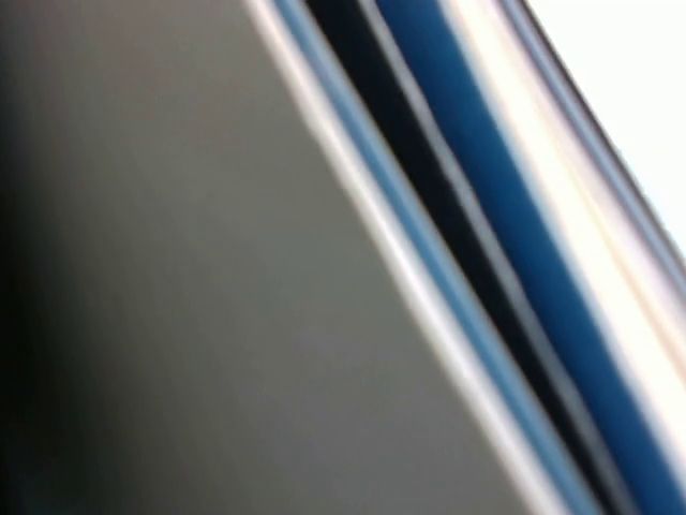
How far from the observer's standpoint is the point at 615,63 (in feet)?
1.54

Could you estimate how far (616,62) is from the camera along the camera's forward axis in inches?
18.51

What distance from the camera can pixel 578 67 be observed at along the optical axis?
1.501ft

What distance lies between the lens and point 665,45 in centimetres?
47.5

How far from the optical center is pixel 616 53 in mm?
456

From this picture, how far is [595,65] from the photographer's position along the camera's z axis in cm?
46.3

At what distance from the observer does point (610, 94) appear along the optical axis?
51.3cm

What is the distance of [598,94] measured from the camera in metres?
0.51
